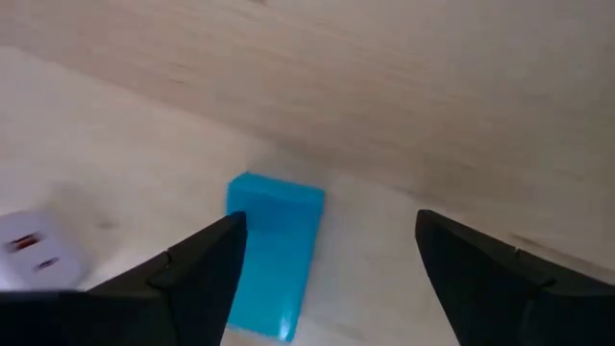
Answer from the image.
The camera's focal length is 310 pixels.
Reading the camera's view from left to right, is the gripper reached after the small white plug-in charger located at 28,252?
Yes
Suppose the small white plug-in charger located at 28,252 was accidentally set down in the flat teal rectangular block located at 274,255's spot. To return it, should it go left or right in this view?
Left
